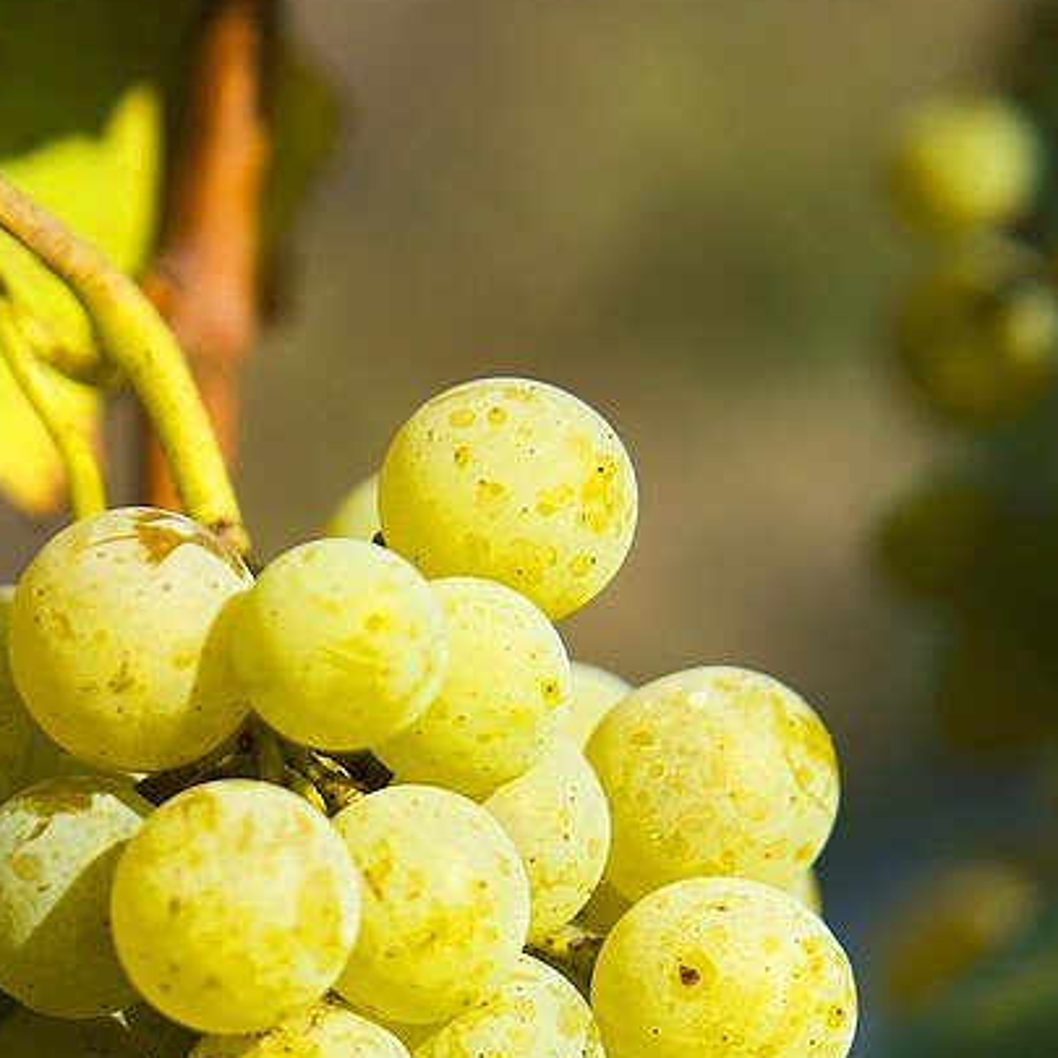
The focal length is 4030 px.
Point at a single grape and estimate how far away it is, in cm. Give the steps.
Position in the image: (724, 999)
Opposite edges: (602, 957), (847, 1046)
Size in pixels = √((847 − 602)² + (1046 − 957)²) = 261 px
Actual size ≈ 1.5 cm
Depth = focal length × actual size / size in pixels = 4030 × 1.5 / 261 = 23.2 cm
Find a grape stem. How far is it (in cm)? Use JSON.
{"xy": [90, 288], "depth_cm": 22.5}
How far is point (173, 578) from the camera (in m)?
0.214
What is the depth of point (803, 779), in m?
0.236
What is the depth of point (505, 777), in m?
0.229
